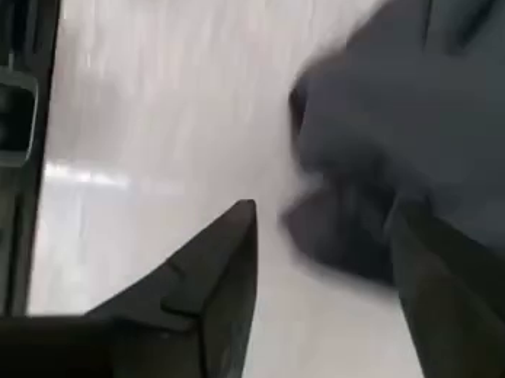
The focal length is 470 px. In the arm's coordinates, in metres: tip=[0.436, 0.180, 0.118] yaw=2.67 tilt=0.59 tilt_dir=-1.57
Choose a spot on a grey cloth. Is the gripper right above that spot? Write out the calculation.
Grey cloth: at (472, 109)
Where the gripper would land: (368, 221)
Error right in the picture ≈ 0.041 m
Error up in the picture ≈ 0.041 m
Picture right, in the arm's axes = (cos(yaw), sin(yaw)) = (cos(2.67), sin(2.67)) = (-0.891, 0.454)
Picture up, in the arm's axes = (-sin(yaw), cos(yaw)) = (-0.454, -0.891)
Move = error right · picture right + error up · picture up = 0.041 · (-0.891, 0.454) + 0.041 · (-0.454, -0.891) = (-0.055, -0.018) m
Target = tip + move = (0.436, 0.180) + (-0.055, -0.018) = (0.381, 0.162) m
Length of the move = √((-0.055)² + (-0.018)²) = 0.058 m
Lined up (within 0.02 m)? 0.058 ≥ 0.02, so no
